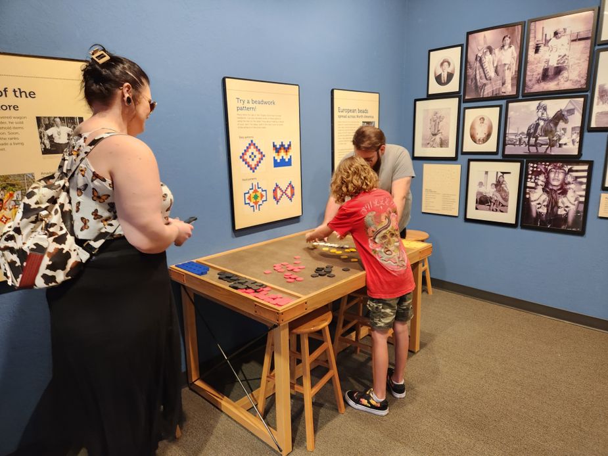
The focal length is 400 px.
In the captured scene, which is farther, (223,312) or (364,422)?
(223,312)

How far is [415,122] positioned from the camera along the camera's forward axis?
3570 mm

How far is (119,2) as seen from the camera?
71.0 inches

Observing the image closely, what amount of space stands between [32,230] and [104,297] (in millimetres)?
282

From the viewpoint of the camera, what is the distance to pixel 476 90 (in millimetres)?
3152

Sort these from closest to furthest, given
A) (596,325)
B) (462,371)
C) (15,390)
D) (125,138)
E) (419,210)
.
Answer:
(125,138)
(15,390)
(462,371)
(596,325)
(419,210)

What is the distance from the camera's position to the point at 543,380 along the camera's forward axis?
2283 mm

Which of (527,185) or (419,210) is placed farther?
(419,210)

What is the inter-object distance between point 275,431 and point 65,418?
88 centimetres

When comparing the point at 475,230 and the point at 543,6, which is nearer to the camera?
the point at 543,6

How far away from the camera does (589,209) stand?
9.11 ft

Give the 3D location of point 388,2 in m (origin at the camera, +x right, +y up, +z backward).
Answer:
(0.70, 1.85, -3.27)

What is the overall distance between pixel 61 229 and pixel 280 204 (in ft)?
5.25

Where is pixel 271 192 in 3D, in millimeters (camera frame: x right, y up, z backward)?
(-209, 232, -2588)

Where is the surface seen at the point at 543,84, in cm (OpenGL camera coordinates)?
(170, 102, -283)

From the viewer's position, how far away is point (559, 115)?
2.79 metres

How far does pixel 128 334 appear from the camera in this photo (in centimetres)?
125

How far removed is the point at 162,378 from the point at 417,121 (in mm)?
3013

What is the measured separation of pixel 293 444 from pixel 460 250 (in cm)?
230

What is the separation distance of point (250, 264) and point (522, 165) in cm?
223

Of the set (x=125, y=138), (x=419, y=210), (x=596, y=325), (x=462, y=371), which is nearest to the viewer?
(x=125, y=138)

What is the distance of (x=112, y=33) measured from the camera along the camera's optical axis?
5.92ft

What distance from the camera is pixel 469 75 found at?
3160 millimetres
